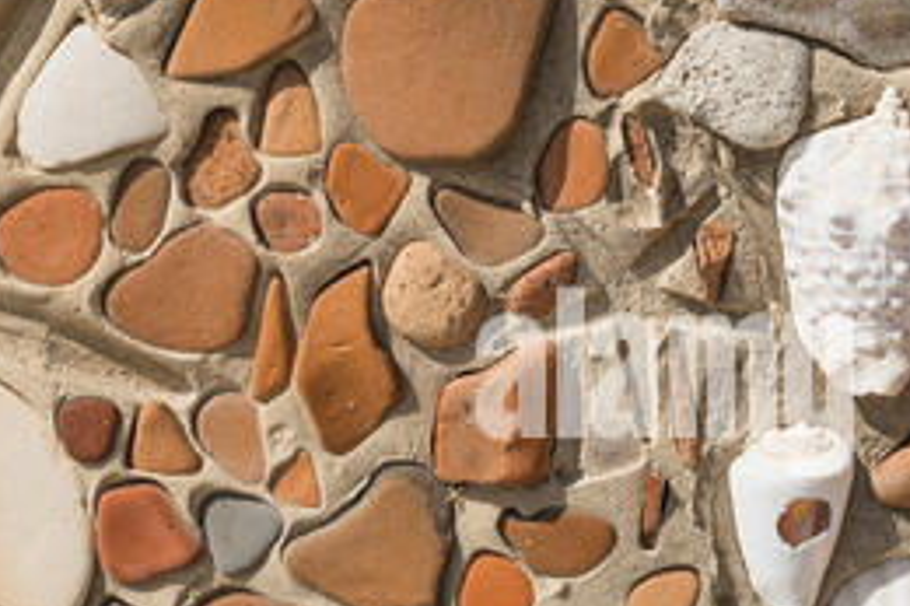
In the real scene, the embedded pebble at [740, 85] and the reddish brown stone at [344, 366] are separated by 12.4cm, point to point.
The object referred to as the reddish brown stone at [344, 366] is roughly 4.5cm long.
Measured in 3D, the distance from the brown tile shard at [456, 43] to the white seashell at [869, 243] is 11.6cm.
Width-wise, the embedded pebble at [740, 85] comes in at 2.7cm.
The estimated width of the reddish brown stone at [344, 366] is 2.4cm.
